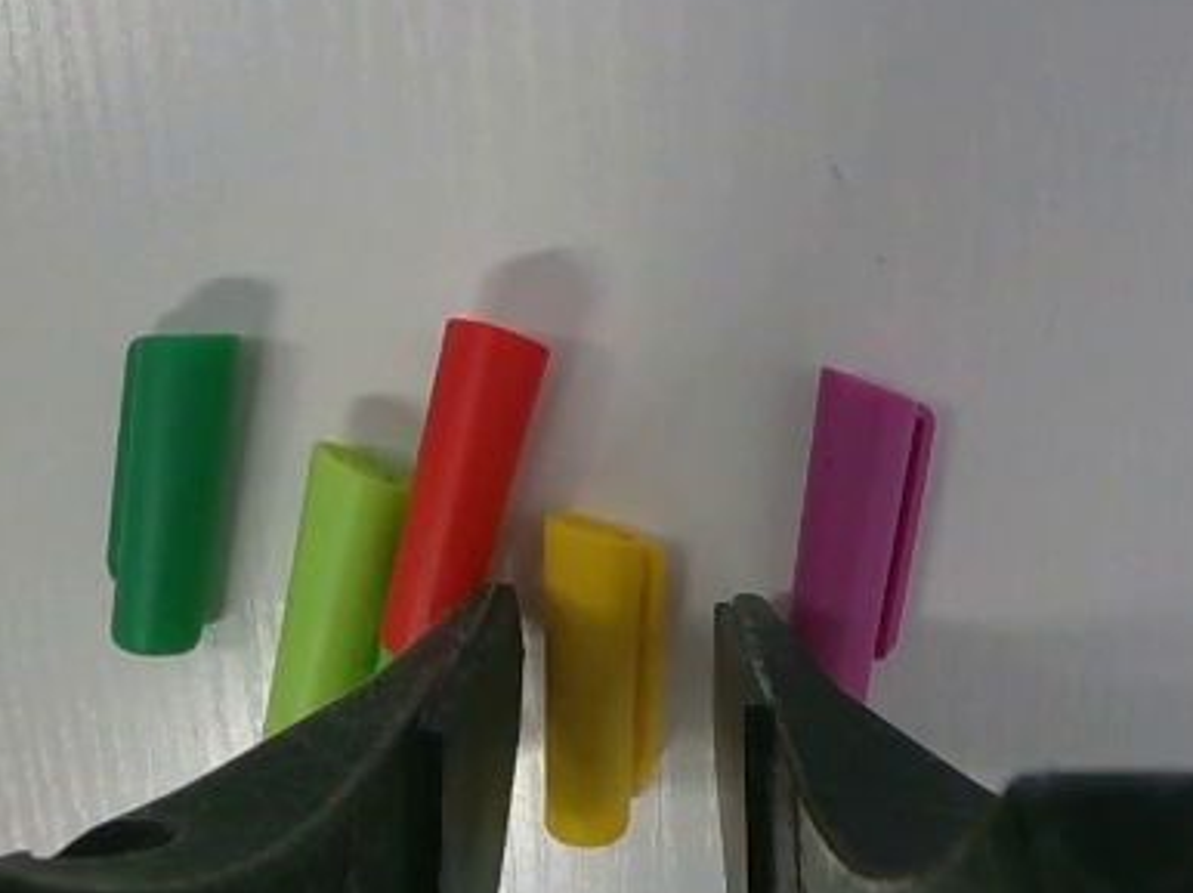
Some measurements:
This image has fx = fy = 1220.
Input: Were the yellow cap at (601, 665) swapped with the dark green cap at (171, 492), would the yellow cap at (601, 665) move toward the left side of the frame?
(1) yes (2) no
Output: (1) yes
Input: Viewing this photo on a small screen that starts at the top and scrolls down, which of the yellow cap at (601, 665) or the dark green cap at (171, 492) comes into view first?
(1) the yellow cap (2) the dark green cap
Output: (2) the dark green cap
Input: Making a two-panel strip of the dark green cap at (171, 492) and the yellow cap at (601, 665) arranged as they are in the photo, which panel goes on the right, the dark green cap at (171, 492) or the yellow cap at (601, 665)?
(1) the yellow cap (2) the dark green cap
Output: (1) the yellow cap
